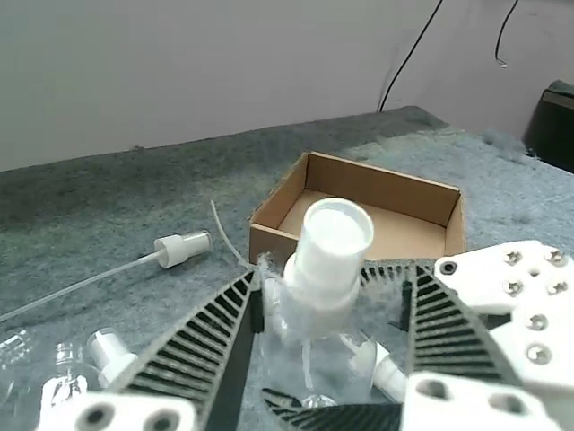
Q: How much further from the lens than the point at [34, 361] is the point at [285, 92] (meters)? Format: JSON
A: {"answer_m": 0.340}
Q: How far is the point at [182, 211] from the point at [14, 286] (meters)? Format: JSON
A: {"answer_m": 0.139}
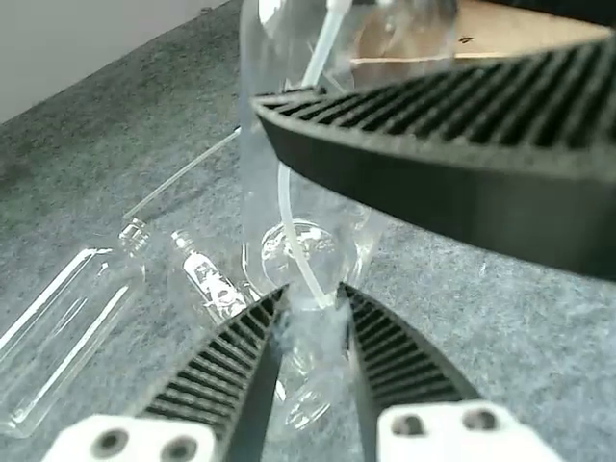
Q: How much further from the lens than the point at [577, 376] is the point at [55, 63] (meters)? Format: JSON
A: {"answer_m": 0.223}
Q: How far is the point at [125, 121] from the point at [607, 359] (meters)? Format: JSON
A: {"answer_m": 0.346}
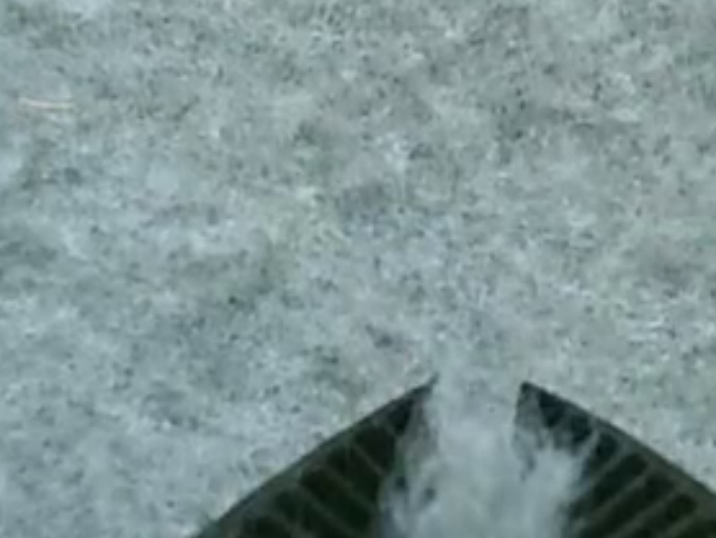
Q: How far is the point at [148, 266] from the point at [220, 129] (meters)? Format: JSON
A: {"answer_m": 0.019}
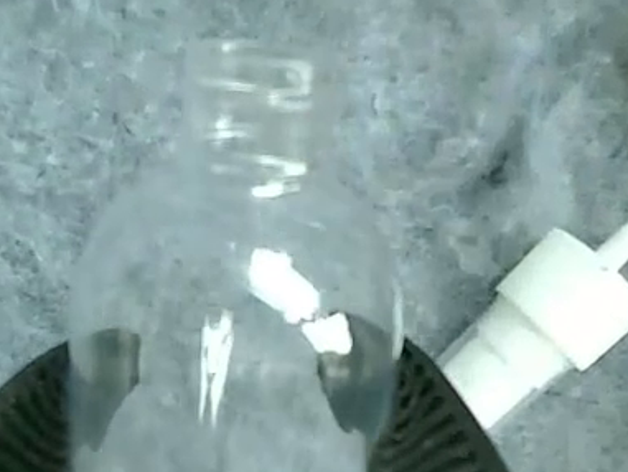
Q: How far is the point at [478, 56] from the point at [53, 342] (meters)? Format: JSON
A: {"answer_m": 0.101}
